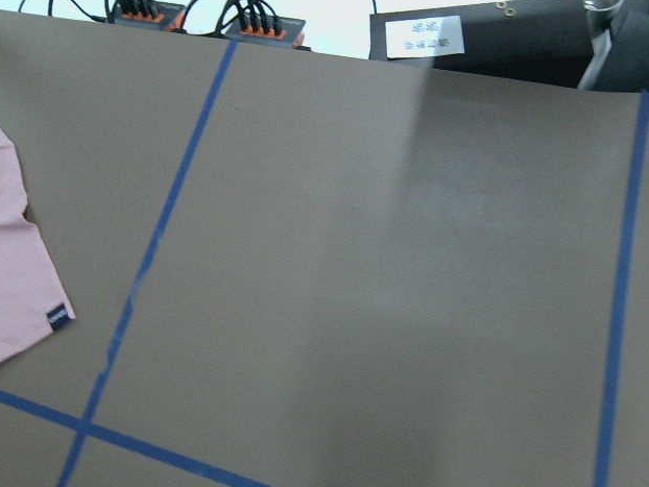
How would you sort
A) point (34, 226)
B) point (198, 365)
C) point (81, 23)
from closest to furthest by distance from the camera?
point (198, 365) < point (34, 226) < point (81, 23)

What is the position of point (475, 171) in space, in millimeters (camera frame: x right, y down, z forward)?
(135, -64, 430)

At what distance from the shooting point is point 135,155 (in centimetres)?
49.0

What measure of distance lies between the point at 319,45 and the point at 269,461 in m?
0.49

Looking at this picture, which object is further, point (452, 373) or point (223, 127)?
point (223, 127)

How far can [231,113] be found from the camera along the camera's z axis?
1.601ft

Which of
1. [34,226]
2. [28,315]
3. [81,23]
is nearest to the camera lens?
[28,315]

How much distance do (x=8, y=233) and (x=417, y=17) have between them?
19.05 inches

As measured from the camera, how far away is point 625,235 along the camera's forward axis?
0.39 metres

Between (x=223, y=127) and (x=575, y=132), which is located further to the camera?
(x=223, y=127)

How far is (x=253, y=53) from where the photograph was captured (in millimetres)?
507

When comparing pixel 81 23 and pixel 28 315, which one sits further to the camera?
pixel 81 23

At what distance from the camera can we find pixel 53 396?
1.390ft

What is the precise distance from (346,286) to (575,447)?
210 millimetres

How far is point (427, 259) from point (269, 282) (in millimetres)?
139

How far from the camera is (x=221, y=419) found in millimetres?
396

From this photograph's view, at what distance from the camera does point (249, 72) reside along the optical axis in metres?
0.50

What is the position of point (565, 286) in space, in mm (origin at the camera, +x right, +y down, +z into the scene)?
(194, 35, 388)

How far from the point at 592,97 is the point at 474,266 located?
195 millimetres

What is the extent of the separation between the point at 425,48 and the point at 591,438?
397 mm

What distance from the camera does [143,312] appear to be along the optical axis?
0.44 meters

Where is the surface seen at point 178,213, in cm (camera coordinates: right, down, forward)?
(-13.9, -2.9, 46.2)

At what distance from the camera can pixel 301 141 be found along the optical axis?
46.6 centimetres
